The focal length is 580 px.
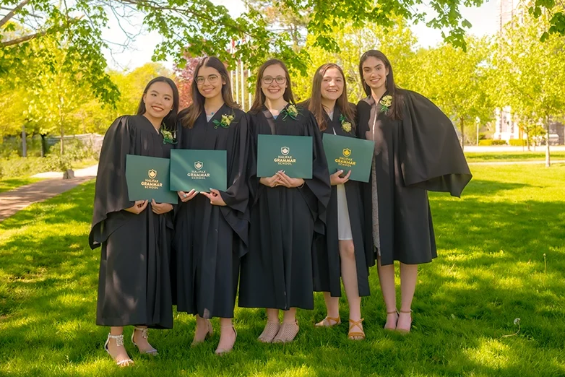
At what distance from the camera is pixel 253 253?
15.4 ft

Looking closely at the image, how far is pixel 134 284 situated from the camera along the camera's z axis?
14.3ft

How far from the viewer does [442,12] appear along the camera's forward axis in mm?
7711

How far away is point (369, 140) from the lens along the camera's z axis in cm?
482

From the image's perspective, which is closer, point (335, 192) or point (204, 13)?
point (335, 192)

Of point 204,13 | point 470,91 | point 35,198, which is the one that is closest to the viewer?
point 204,13

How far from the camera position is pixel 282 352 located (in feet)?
14.7

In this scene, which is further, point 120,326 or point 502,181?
point 502,181

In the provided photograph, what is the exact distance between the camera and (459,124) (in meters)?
39.5

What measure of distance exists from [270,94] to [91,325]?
2.71 meters

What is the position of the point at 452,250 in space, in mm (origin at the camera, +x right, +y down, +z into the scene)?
(2476, 909, 8475)

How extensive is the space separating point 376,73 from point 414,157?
2.53 feet

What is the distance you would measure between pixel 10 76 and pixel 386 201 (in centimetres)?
917

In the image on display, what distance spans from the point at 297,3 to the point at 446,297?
18.6 feet

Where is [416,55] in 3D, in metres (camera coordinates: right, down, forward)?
(7.54, -7.50, 32.75)

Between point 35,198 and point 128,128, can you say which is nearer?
point 128,128

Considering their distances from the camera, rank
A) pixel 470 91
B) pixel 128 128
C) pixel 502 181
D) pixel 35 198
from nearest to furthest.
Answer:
pixel 128 128
pixel 35 198
pixel 502 181
pixel 470 91

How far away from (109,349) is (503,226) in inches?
314

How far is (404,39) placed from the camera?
27947 mm

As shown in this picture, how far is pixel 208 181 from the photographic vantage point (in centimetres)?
443

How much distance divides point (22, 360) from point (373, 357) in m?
2.68

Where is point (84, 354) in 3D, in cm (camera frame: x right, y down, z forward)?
(-156, 131, 460)

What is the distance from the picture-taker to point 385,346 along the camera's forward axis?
15.1 ft
